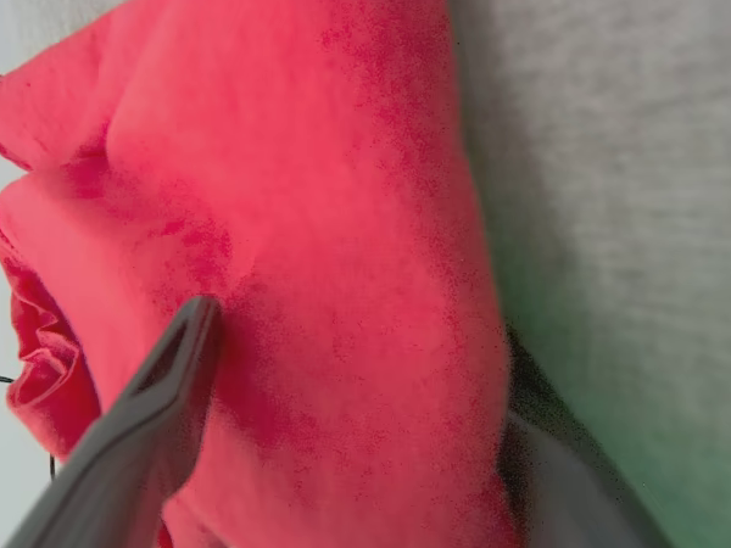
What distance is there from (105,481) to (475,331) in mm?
48

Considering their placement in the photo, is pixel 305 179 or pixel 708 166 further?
pixel 305 179

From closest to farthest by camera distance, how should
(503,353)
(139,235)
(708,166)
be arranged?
(708,166), (503,353), (139,235)

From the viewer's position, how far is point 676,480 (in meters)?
0.070

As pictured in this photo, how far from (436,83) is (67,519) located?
0.066m

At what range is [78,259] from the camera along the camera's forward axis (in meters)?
0.149

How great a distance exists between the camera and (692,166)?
56 mm

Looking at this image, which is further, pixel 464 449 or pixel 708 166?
pixel 464 449

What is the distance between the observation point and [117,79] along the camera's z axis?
14.3 centimetres

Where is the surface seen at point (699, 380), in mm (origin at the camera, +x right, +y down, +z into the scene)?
(35, 11, 63)

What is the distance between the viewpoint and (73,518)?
0.065m

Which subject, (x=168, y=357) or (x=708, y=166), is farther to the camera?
(x=168, y=357)

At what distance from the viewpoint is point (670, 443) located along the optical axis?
69 mm

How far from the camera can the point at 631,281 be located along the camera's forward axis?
0.066m

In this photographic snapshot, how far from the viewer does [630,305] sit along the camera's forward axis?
2.62 inches

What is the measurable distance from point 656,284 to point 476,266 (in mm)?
20

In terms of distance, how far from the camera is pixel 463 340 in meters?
0.074

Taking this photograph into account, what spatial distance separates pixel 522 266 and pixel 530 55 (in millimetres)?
26

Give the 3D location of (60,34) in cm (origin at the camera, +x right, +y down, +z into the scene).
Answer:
(-13.1, -10.3, 24.9)

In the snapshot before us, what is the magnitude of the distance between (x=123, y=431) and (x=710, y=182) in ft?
0.236

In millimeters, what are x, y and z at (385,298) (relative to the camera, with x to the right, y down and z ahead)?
(3, 3, 81)

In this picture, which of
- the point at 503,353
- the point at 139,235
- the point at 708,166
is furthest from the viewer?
the point at 139,235
